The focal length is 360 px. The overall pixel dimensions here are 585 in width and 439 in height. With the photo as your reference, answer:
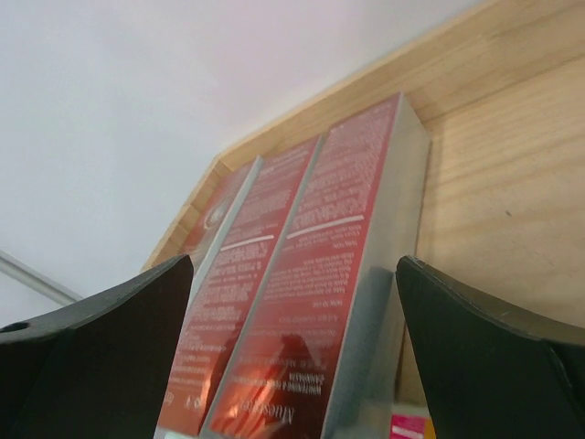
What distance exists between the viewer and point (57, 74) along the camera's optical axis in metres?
0.325

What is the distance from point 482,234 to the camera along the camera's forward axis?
0.529ft

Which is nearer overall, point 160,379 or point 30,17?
point 160,379

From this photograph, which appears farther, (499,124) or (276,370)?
(499,124)

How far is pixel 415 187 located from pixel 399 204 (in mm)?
25

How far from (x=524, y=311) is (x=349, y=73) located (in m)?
0.207

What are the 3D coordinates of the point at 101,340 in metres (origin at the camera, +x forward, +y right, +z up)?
(0.082, -0.045, -0.027)

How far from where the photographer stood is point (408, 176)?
0.635ft

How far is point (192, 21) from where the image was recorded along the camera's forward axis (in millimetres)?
254

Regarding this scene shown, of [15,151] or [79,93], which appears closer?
[79,93]

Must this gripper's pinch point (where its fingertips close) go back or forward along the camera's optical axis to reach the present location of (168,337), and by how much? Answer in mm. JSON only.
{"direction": "back", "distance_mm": 26}

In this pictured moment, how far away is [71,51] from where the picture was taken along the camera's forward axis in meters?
0.302

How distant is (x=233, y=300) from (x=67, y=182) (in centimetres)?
39.5

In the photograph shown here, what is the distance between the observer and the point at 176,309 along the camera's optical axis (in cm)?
13.1

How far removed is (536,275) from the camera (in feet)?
0.441

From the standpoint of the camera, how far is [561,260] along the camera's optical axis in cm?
13.2

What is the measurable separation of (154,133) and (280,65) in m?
0.156

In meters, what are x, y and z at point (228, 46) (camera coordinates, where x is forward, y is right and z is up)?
(0.261, -0.050, 0.129)

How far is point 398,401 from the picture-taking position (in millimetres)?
137

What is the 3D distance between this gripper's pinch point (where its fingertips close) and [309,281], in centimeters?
1.2

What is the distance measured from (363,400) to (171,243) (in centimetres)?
20.1

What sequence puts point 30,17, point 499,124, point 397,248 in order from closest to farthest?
point 397,248
point 499,124
point 30,17

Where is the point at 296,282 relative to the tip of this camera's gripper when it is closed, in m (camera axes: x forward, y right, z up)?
(0.010, 0.001, -0.010)

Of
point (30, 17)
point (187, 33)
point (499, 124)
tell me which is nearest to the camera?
point (499, 124)

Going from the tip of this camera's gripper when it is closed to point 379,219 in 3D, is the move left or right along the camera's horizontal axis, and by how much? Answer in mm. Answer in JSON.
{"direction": "right", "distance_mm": 39}

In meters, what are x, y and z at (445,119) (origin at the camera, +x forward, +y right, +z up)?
(0.236, 0.099, 0.068)

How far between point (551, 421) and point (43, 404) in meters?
0.092
